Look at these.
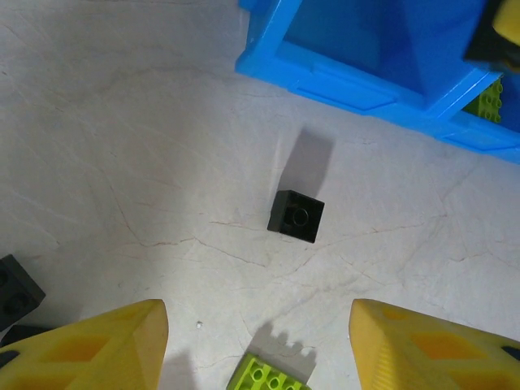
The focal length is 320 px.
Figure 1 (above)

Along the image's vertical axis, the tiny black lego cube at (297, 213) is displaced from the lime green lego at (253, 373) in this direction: up.
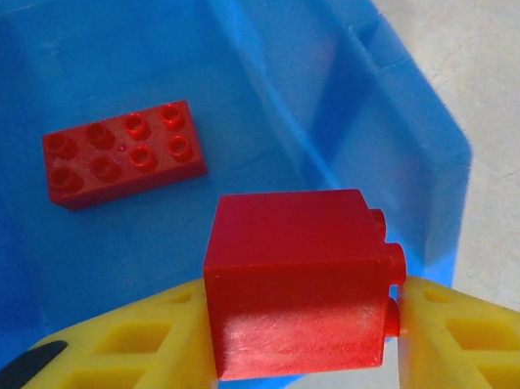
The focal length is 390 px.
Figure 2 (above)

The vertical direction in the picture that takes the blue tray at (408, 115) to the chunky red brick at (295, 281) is down.
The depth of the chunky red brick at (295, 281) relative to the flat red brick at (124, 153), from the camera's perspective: closer.
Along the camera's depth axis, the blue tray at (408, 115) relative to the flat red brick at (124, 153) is closer.
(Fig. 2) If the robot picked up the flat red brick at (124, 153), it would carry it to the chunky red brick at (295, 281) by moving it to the right in the frame.
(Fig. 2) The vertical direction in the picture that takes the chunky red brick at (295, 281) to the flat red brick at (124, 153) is up.
